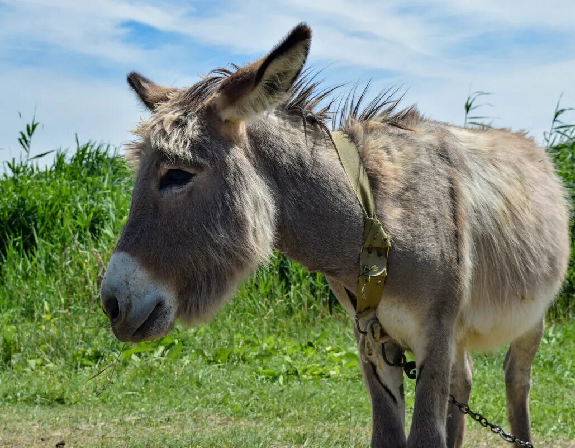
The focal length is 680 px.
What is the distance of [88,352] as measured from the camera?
21.2 feet

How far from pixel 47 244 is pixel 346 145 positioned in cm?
621

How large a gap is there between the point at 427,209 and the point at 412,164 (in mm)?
253

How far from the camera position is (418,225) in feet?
10.5

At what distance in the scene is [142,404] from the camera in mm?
5410

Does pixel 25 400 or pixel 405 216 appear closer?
pixel 405 216

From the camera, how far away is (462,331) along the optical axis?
353cm

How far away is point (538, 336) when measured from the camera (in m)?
4.66

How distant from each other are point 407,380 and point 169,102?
13.4 feet

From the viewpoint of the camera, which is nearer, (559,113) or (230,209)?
(230,209)

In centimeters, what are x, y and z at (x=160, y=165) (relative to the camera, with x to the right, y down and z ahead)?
(-54, -25, 292)

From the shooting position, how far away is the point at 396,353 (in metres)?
3.50

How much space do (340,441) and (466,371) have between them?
3.21 ft

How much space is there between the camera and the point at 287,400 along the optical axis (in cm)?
550

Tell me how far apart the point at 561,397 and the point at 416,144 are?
3.52m

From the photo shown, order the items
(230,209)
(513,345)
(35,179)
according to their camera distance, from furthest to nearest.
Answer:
(35,179) > (513,345) > (230,209)

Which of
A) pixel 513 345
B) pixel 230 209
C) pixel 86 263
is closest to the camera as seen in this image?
pixel 230 209

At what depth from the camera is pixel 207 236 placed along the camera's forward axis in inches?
115

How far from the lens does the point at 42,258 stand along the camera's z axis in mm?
8344

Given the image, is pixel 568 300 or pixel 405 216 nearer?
pixel 405 216

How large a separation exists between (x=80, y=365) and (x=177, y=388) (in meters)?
1.18

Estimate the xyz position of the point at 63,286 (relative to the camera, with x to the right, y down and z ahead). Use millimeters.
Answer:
(-2542, 704, 7762)

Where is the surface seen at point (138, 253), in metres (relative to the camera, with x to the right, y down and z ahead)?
(-0.61, 0.12, 2.81)
